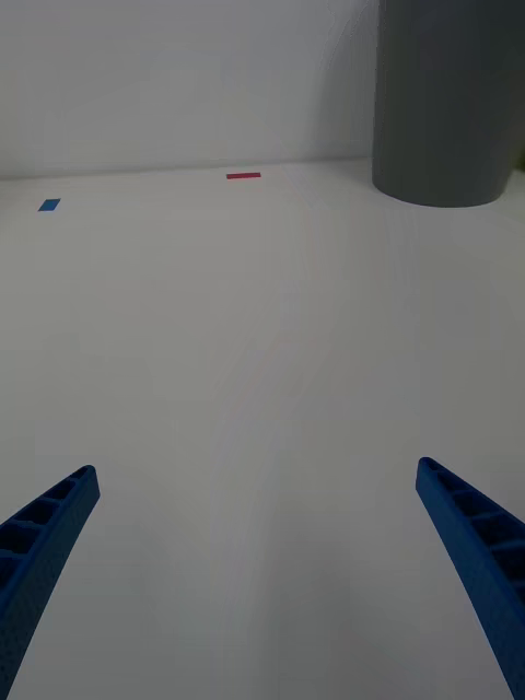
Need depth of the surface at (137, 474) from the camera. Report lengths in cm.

I'd say 22.5 cm.

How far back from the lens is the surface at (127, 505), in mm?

Roughly 211 mm from the viewpoint.

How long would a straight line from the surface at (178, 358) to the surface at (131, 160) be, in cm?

~40.7 cm

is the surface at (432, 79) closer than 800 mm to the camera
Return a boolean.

True

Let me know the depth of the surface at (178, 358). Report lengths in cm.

Maybe 29.4 cm.

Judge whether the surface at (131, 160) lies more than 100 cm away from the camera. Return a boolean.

False

